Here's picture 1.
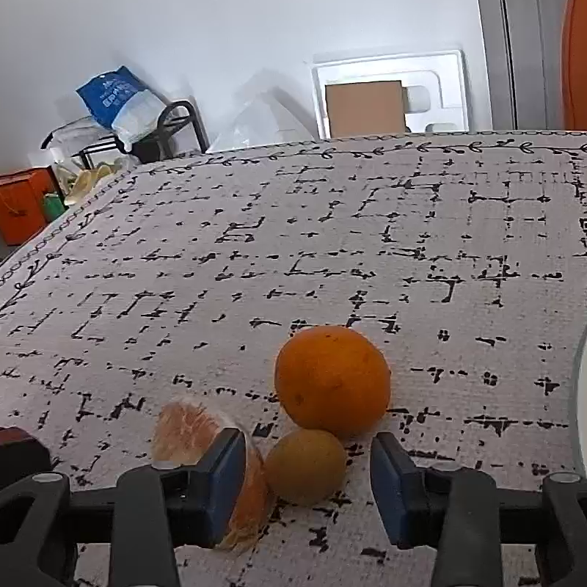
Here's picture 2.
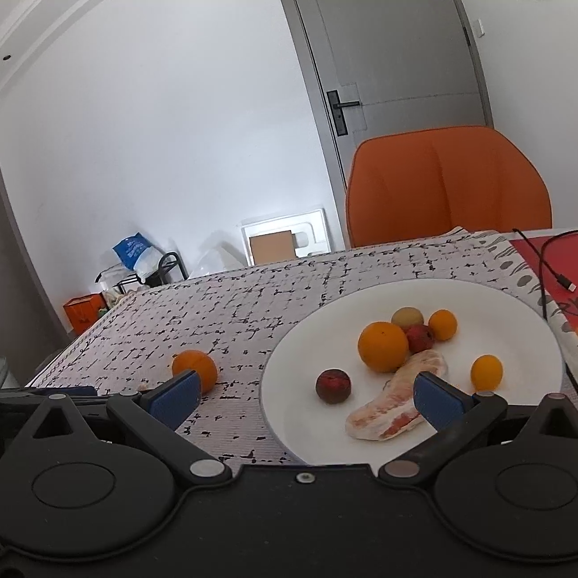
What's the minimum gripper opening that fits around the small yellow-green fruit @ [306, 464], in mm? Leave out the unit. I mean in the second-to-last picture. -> 28
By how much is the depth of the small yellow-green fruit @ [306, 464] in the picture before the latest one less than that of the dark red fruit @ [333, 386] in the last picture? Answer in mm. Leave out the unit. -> 52
